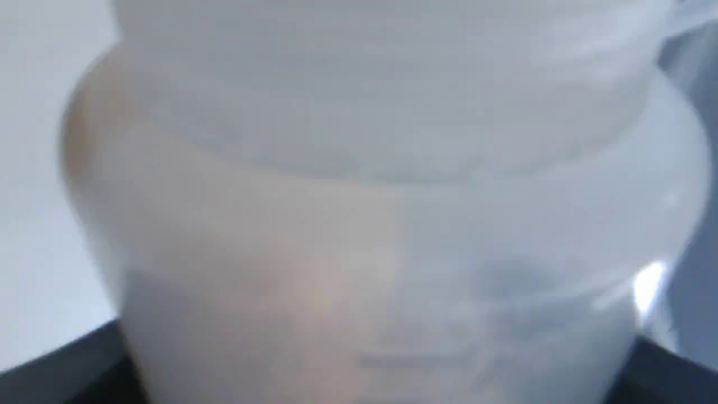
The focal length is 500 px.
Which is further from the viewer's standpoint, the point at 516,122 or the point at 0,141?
the point at 516,122

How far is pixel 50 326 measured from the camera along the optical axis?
0.891ft

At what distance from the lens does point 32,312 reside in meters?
0.263

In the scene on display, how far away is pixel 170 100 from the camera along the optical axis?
0.291m

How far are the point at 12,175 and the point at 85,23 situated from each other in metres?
0.088

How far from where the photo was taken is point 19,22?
0.239 metres

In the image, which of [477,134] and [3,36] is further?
[477,134]

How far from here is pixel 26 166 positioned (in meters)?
0.251

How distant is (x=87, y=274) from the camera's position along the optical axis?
0.288 meters

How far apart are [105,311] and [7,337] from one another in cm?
5.4

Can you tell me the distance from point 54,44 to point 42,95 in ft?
0.088

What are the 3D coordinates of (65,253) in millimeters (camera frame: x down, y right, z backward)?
(35, -160, -275)

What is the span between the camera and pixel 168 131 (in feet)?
0.941

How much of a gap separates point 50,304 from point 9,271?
0.030 meters

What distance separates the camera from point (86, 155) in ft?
0.899

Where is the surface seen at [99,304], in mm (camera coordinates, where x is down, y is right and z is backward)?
(67, -153, -296)

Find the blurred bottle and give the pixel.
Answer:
(381,224)
